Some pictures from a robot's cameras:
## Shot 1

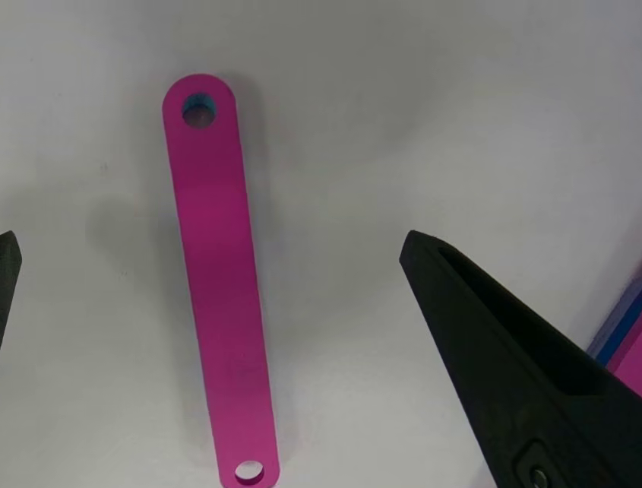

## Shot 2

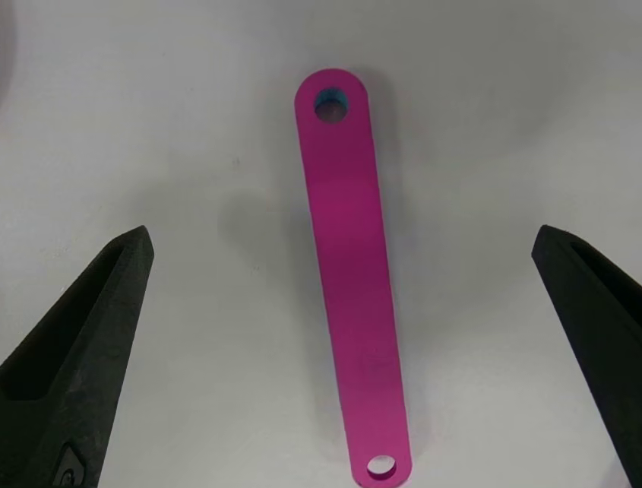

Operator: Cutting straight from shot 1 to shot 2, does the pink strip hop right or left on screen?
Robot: Right.
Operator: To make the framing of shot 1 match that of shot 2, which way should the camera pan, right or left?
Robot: Left.
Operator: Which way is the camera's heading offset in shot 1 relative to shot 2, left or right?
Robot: Right.
